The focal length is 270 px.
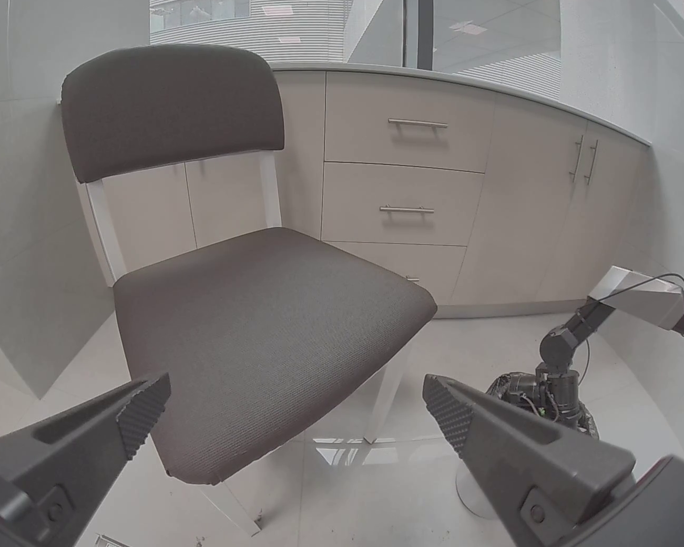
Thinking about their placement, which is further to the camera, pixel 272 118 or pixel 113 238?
pixel 272 118

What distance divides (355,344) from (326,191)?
504 millimetres

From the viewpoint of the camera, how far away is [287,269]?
0.411 m

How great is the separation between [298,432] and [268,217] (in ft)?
1.537

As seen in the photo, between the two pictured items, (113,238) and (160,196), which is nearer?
(113,238)

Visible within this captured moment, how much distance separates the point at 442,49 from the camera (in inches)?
35.36

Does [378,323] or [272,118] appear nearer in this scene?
[378,323]

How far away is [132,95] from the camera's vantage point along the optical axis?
271 millimetres

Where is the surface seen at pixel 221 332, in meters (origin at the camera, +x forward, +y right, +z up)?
(0.279, -0.130, -0.067)

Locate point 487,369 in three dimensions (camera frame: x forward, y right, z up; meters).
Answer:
(0.846, 0.480, -0.316)

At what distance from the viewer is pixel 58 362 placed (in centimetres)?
54.8

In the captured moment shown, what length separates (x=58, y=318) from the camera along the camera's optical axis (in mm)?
554

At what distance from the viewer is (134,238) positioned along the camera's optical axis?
705mm

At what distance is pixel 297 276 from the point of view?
0.395 m

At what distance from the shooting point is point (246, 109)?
421mm

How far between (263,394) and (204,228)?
637mm

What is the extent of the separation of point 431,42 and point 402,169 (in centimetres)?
67.0

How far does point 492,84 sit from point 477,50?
59.7cm

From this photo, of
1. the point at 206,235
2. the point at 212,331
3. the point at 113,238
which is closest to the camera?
the point at 212,331

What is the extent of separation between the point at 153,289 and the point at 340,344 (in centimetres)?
27.3

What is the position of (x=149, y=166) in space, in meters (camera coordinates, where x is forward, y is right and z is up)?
(0.341, -0.300, 0.167)

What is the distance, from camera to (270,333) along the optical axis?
288mm

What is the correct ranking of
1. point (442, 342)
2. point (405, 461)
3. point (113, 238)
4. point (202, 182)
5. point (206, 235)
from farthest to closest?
point (442, 342)
point (206, 235)
point (202, 182)
point (405, 461)
point (113, 238)
